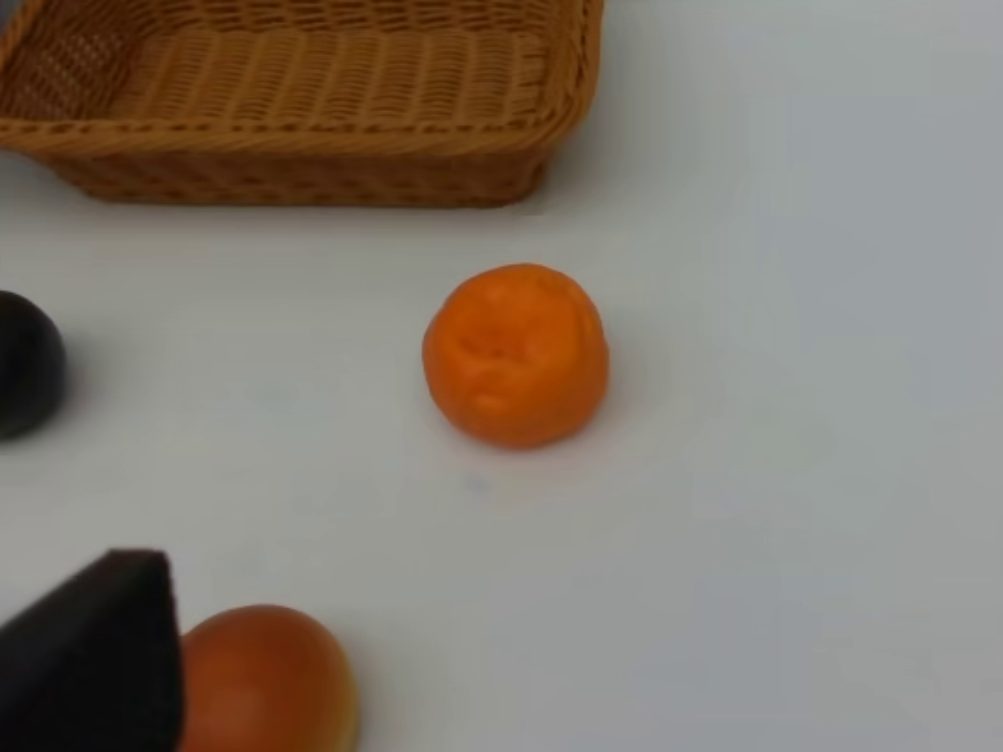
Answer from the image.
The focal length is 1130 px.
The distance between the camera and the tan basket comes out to 65.8 cm.
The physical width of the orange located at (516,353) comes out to 7.0 cm.
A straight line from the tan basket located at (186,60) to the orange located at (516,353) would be 35.1 cm long.
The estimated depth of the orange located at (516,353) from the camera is 42.0 cm.
